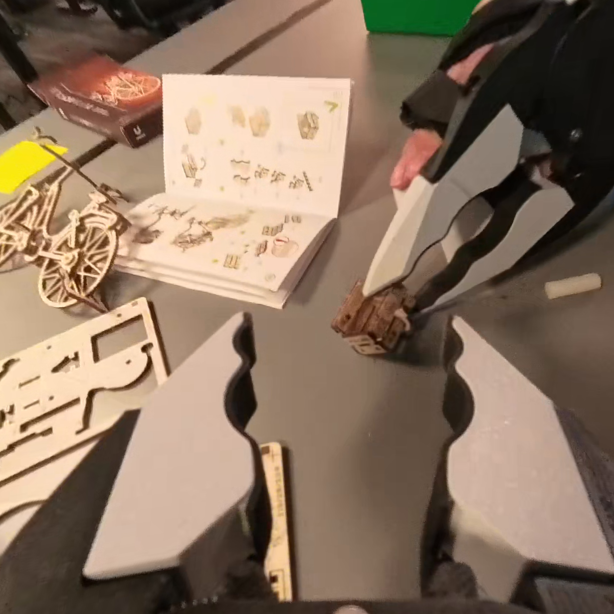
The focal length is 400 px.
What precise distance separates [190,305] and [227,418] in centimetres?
20.5

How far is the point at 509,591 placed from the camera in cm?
5.6

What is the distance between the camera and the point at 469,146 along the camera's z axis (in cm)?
17.1

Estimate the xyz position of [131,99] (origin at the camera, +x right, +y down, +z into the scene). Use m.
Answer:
(-0.178, -0.209, 0.480)

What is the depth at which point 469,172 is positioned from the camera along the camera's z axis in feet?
0.58

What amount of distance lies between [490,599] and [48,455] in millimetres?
240

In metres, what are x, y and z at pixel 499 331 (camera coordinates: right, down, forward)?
(0.107, 0.015, 0.211)

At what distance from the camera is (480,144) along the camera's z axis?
0.563ft

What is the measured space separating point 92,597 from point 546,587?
0.07 metres

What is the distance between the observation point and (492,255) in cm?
20.1

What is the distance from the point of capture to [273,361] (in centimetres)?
23.6

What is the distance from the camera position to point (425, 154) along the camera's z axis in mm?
210

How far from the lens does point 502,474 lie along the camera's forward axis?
6.8 cm

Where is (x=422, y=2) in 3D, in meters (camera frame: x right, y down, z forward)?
(0.125, -0.311, 0.454)

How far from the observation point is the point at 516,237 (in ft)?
0.65
